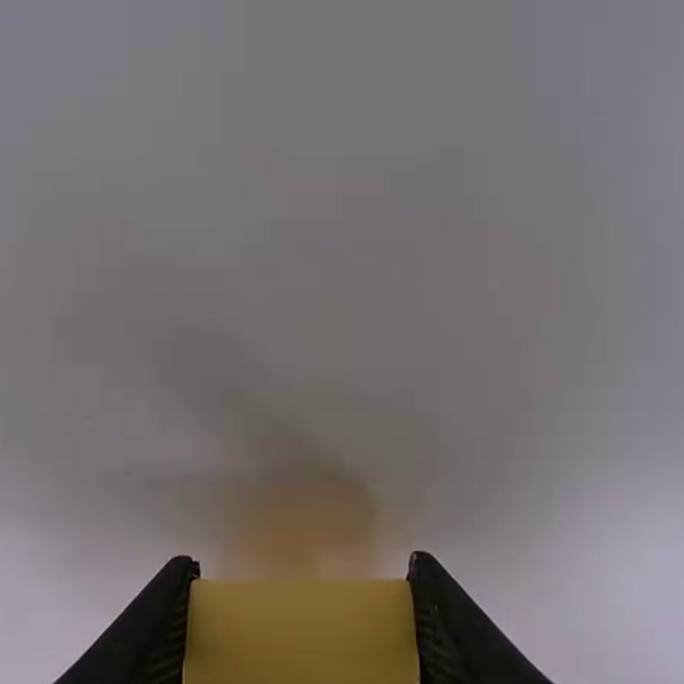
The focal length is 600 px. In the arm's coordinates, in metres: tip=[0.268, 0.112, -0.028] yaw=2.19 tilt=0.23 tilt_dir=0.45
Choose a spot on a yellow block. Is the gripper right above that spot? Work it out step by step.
Yellow block: pixel (303, 654)
Going straight down, the gripper lands at: (299, 587)
Offset right in the picture ≈ 0.001 m
Offset up in the picture ≈ 0.005 m (as if seen from straight overhead; perspective puts the point's pixel below the landing spot)
Picture right, in the arm's axes = (cos(yaw), sin(yaw)) = (cos(2.19), sin(2.19)) = (-0.580, 0.814)
Picture up, in the arm's axes = (-sin(yaw), cos(yaw)) = (-0.814, -0.580)
Move = offset right × picture right + offset up × picture up = 0.001 × (-0.580, 0.814) + 0.005 × (-0.814, -0.580) = (-0.005, -0.002) m
Target = tip + move = (0.268, 0.112) + (-0.005, -0.002) = (0.263, 0.110) m
Distance to move = √((-0.005)² + (-0.002)²) = 0.005 m
Lined up (within 0.02 m)? 0.005 < 0.02, so yes
